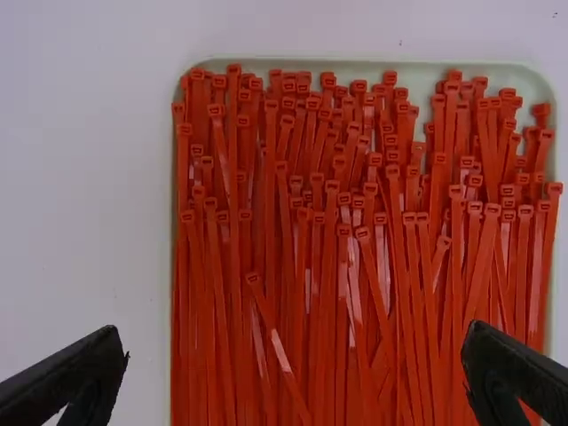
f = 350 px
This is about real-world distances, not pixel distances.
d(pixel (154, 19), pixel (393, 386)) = 11.9 inches.
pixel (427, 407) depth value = 9.2 inches.
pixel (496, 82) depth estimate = 9.4 inches.
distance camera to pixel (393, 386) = 9.3 inches.
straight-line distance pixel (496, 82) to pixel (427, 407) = 9.1 inches.
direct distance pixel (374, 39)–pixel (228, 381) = 10.1 inches.
